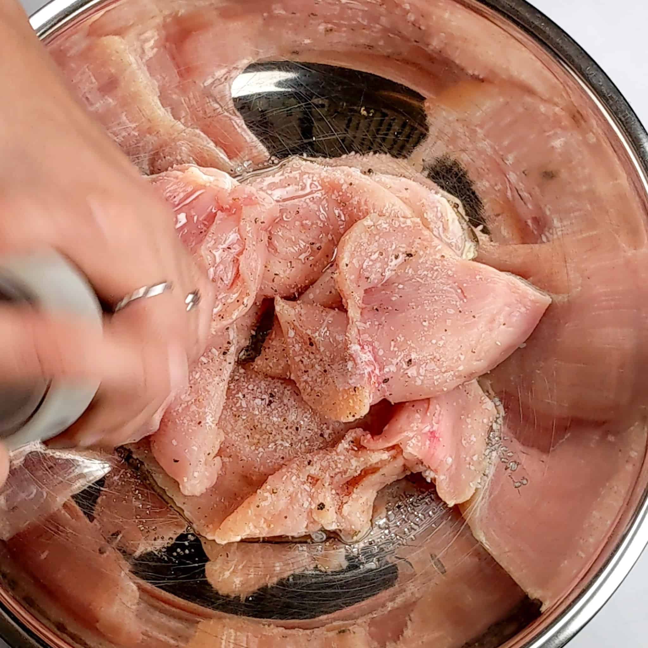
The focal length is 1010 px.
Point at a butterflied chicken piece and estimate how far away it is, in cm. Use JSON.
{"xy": [323, 218], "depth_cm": 43.0}
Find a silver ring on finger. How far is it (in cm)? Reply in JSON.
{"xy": [144, 294], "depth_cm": 31.5}
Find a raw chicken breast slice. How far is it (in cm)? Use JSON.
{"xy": [248, 446], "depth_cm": 43.4}
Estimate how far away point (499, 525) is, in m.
0.420
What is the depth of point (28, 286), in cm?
28.0
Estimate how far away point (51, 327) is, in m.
0.280
